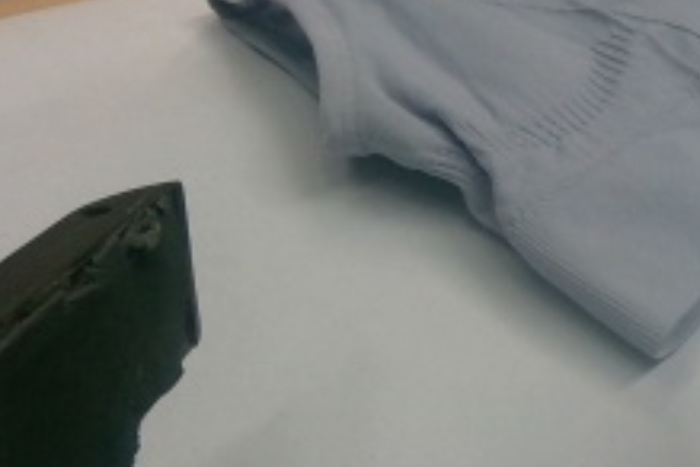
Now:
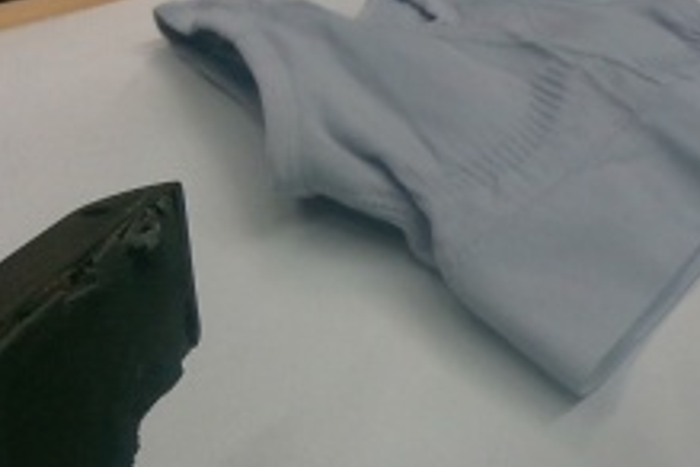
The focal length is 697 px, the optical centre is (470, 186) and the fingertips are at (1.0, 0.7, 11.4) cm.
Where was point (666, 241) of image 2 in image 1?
out of view
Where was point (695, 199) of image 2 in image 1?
out of view
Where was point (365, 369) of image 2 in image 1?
[423, 329]
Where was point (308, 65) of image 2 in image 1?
[363, 26]
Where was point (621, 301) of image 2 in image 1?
[695, 266]
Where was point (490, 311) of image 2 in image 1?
[557, 269]
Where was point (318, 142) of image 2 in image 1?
[374, 99]
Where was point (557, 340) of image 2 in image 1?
[630, 301]
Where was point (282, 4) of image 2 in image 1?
out of view
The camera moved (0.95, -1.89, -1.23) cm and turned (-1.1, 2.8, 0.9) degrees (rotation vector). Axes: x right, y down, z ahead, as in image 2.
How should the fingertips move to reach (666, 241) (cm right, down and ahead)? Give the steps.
Same point in image 1: out of view, so can't triangulate
Depth by eye ≈ 26.4 cm
Right of the camera = (x - centre x) · depth / focal length = (666 - 470) · 26.4 / 697 = 7.4 cm
Down from the camera = (y - centre y) · depth / focal length = (241 - 186) · 26.4 / 697 = 2.1 cm
Offset = (right, down, depth) - fingertips = (7.4, 2.1, 26.4) - (1.0, 0.7, 11.4) = (6.4, 1.4, 15.0) cm
Between the fingers? no
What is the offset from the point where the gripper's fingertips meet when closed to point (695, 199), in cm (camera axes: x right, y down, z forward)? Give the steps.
Same point in image 1: out of view, so can't triangulate
Depth by eye ≈ 28.2 cm
Right of the camera = (x - centre x) · depth / focal length = (695 - 470) · 28.2 / 697 = 9.1 cm
Down from the camera = (y - centre y) · depth / focal length = (199 - 186) · 28.2 / 697 = 0.5 cm
Offset = (right, down, depth) - fingertips = (9.1, 0.5, 28.2) - (1.0, 0.7, 11.4) = (8.1, -0.2, 16.8) cm
Between the fingers? no
